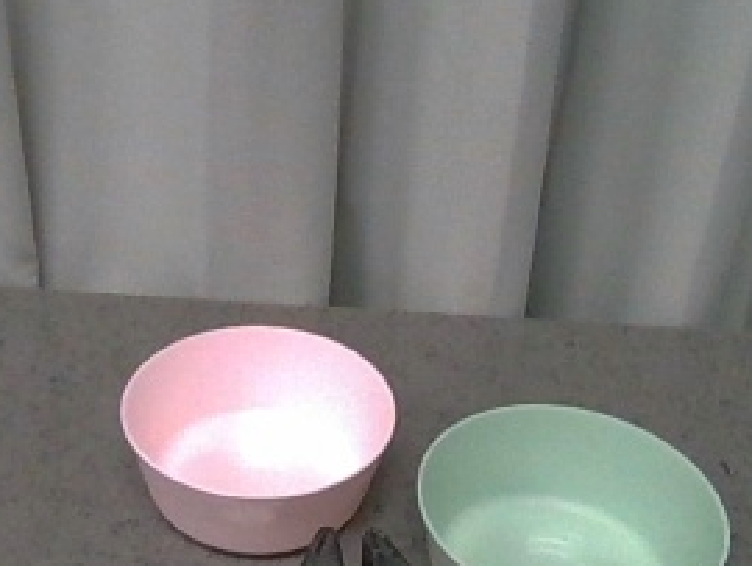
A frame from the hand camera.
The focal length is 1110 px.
Q1. Would you mind estimating how wide the pink bowl @ (x=257, y=427) is?
a. 16.8 cm
b. 11.4 cm
A1. b.

Q2. Please give distance of the pink bowl @ (x=257, y=427) from the green bowl @ (x=577, y=533).
a. 33.9 cm
b. 162.2 cm
c. 74.1 cm
d. 15.5 cm
A2. d.

Q3. What is the depth value of the pink bowl @ (x=257, y=427)?
a. 15.9 cm
b. 53.9 cm
c. 29.3 cm
A3. b.

